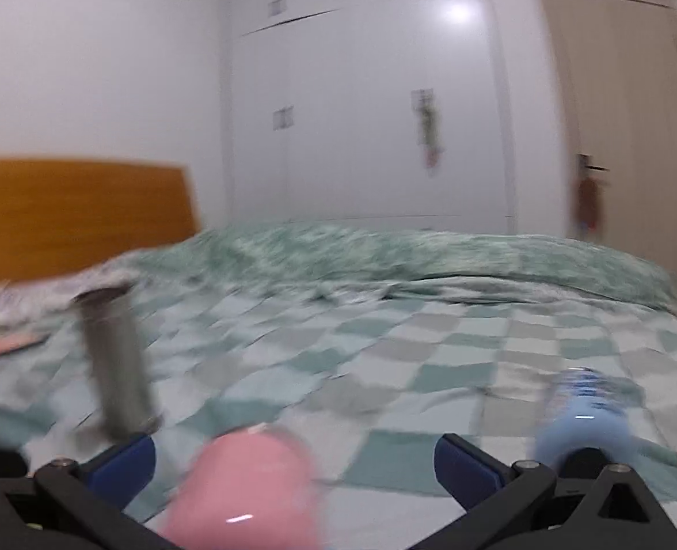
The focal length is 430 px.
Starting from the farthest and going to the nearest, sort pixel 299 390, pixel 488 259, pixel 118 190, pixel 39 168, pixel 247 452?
pixel 118 190 → pixel 39 168 → pixel 488 259 → pixel 299 390 → pixel 247 452

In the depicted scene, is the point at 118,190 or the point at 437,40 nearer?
the point at 118,190

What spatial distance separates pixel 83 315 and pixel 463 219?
6.716ft

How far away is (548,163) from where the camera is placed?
1.956 meters

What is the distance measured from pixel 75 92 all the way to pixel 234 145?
1.182 m

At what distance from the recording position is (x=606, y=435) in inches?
8.62

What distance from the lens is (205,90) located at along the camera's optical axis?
2423mm

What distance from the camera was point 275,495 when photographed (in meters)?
0.168

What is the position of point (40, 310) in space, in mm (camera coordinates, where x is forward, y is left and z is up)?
(969, 815, -71)

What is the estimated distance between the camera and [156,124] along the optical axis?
6.821 ft

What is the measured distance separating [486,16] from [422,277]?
5.926 ft

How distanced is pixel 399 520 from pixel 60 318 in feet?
3.559

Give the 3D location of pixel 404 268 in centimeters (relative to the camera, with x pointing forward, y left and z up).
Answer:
(111.0, -17.3, 2.0)

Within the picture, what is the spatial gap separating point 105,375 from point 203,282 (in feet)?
3.072

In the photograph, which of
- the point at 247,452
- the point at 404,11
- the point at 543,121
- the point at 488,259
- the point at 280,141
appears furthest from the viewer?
the point at 280,141

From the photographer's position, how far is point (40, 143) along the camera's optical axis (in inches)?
56.13

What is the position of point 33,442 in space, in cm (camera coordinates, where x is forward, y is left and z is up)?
(31.1, 29.3, -15.3)

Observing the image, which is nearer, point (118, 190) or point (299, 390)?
point (299, 390)

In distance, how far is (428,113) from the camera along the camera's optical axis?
2155 millimetres

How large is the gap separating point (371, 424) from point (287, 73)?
249.7 cm

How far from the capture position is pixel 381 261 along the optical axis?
1157mm

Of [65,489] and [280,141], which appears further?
[280,141]

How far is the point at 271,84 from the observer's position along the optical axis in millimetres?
2486
